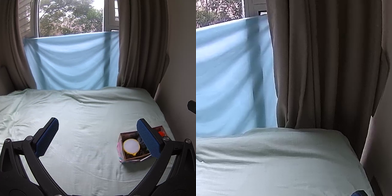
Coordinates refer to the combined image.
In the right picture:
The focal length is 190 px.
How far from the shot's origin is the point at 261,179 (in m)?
0.697

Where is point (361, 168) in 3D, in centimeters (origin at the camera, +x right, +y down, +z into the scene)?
(30.5, 29.1, 74.1)

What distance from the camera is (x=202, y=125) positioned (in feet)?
3.835

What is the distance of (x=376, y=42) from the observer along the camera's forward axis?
83.7cm

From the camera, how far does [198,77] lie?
1.049 meters

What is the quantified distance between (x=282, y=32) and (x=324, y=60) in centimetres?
25.4

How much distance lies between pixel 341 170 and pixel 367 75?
49.9 cm

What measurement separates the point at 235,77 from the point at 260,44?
0.248 metres

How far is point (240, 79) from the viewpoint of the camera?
3.599 feet

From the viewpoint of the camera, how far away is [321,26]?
86.2 cm

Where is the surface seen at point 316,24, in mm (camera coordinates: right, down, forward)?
(116, -361, 856)

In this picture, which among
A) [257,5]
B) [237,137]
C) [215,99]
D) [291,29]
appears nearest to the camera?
[291,29]

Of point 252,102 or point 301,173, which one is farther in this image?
point 252,102

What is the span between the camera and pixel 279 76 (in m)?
0.900

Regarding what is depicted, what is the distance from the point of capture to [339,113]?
1.075 metres

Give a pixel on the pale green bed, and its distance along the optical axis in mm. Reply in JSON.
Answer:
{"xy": [238, 175], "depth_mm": 716}

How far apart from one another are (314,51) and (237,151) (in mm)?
593

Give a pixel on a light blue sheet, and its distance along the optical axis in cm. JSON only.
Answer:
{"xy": [196, 77], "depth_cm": 104.5}

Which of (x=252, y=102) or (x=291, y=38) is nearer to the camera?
(x=291, y=38)
